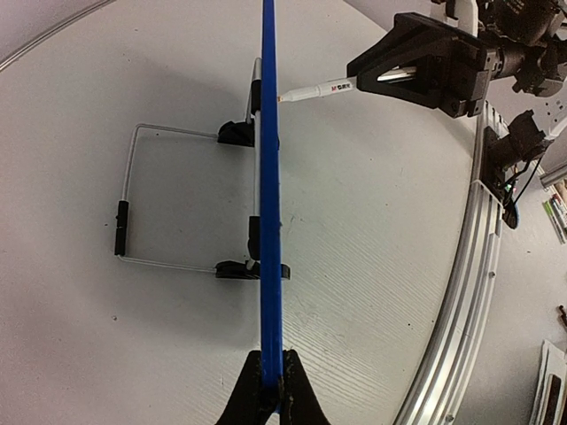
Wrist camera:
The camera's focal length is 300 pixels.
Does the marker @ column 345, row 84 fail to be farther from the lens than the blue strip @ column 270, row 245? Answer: No
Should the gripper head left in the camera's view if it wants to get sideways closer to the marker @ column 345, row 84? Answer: No
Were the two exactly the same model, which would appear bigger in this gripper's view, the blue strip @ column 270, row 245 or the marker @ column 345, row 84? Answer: The blue strip
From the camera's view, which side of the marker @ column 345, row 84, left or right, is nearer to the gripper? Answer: Left
